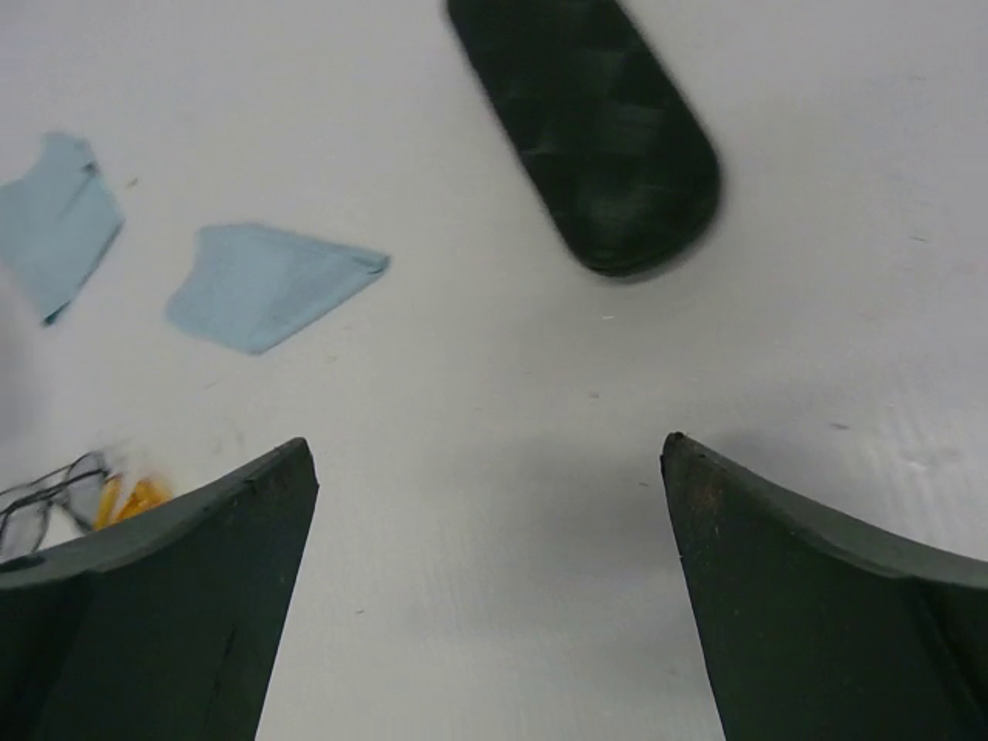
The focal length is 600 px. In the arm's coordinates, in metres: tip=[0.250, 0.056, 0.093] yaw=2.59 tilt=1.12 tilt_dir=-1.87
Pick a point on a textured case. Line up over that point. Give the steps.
Textured case: at (619, 161)
Going straight down, the gripper lands at: (592, 461)
Offset right in the picture: about 0.022 m
Offset up in the picture: about 0.097 m
Picture right, in the arm's axes = (cos(yaw), sin(yaw)) = (cos(2.59), sin(2.59)) = (-0.852, 0.524)
Picture up, in the arm's axes = (-sin(yaw), cos(yaw)) = (-0.524, -0.852)
Move = offset right * picture right + offset up * picture up = 0.022 * (-0.852, 0.524) + 0.097 * (-0.524, -0.852) = (-0.070, -0.071) m
Target = tip + move = (0.250, 0.056) + (-0.070, -0.071) = (0.180, -0.015) m
Distance to move = sqrt((-0.070)^2 + (-0.071)^2) = 0.100 m
Lined up already (within 0.02 m)? 0.100 >= 0.02, so no
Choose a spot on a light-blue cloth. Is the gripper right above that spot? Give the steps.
Light-blue cloth: at (263, 281)
Going straight down, the gripper lands at: (592, 461)
Offset right in the picture: about -0.172 m
Offset up in the picture: about 0.094 m
Picture right, in the arm's axes = (cos(yaw), sin(yaw)) = (cos(2.59), sin(2.59)) = (-0.852, 0.524)
Picture up, in the arm's axes = (-sin(yaw), cos(yaw)) = (-0.524, -0.852)
Move = offset right * picture right + offset up * picture up = -0.172 * (-0.852, 0.524) + 0.094 * (-0.524, -0.852) = (0.097, -0.170) m
Target = tip + move = (0.250, 0.056) + (0.097, -0.170) = (0.347, -0.114) m
Distance to move = sqrt(0.097^2 + (-0.170)^2) = 0.196 m
Lined up (within 0.02 m)? 0.196 >= 0.02, so no
